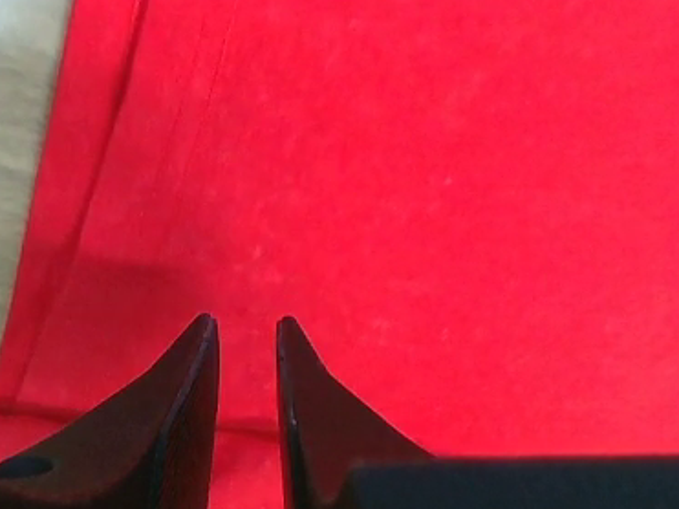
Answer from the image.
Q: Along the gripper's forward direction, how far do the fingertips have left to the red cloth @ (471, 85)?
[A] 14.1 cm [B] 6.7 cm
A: B
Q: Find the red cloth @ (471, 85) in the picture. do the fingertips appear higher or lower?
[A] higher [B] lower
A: B
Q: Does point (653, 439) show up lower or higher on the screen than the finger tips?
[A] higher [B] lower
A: B
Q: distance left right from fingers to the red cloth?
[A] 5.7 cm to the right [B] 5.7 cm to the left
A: A
